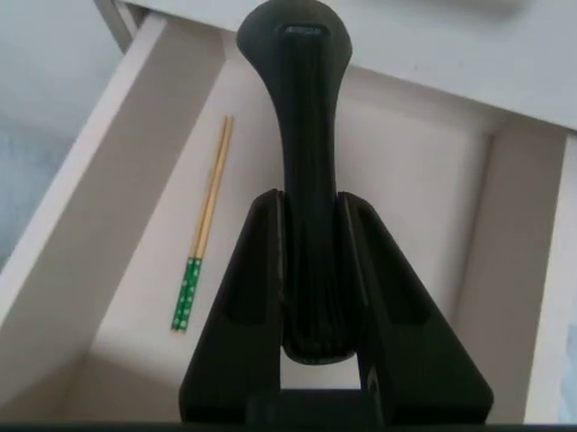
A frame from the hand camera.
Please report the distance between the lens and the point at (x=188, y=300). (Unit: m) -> 0.392 m.
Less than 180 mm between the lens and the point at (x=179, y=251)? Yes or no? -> No.
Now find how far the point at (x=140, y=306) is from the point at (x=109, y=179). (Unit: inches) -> 5.6 in.
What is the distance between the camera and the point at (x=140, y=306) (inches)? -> 15.5 in.
